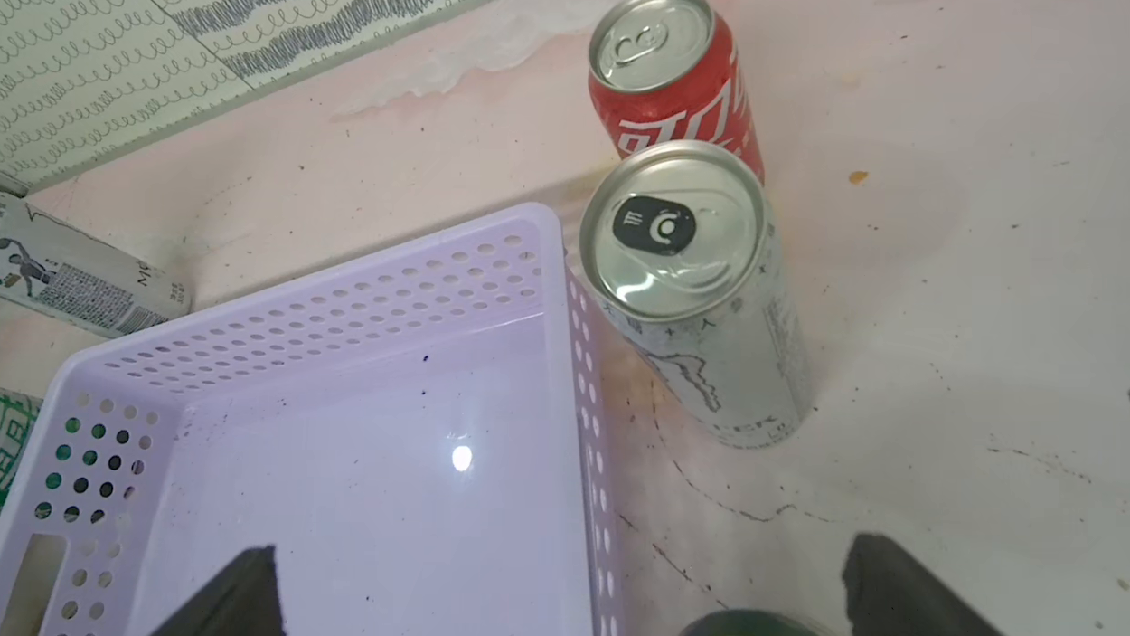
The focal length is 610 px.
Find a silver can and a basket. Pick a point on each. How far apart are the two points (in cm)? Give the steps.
Silver can: pixel (678, 230), depth ≈ 17.1 cm
Basket: pixel (364, 418), depth ≈ 36.3 cm
Gap in the image plane ≈ 18.3 cm
Depth gap = 36.3 - 17.1 = 19.2 cm
Distance = √(gap in the image plane² + depth gap²) = √(18.3² + 19.2²) = 26.5 cm
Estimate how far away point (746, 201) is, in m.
0.168
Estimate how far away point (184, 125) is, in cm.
65.0
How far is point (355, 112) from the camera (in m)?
0.518
